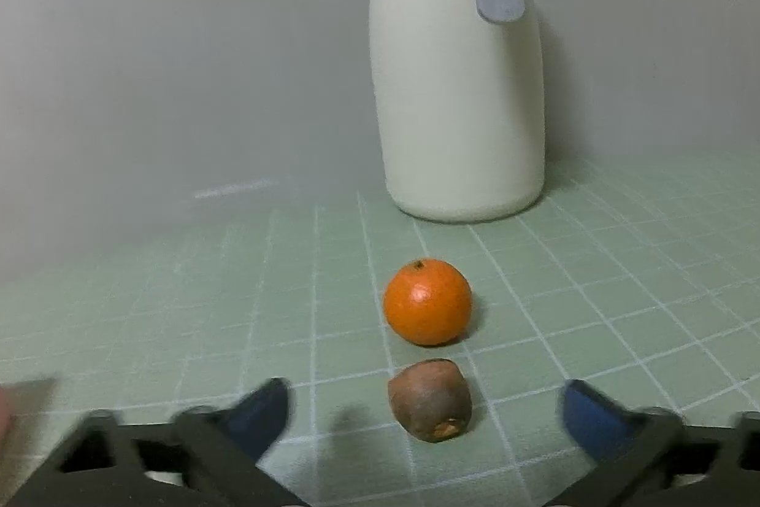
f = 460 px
<question>To grasp the dark brown fruit near x=428, y=394, what opening width is needed? (Unit: centimeters)</question>
<answer>3</answer>
<question>Is the small orange fruit near x=428, y=297's width bigger than 6 cm? Yes or no?</question>
<answer>no</answer>
<question>What distance is the small orange fruit near x=428, y=297 from the camera at? (Unit: centimeters)</question>
<answer>20</answer>
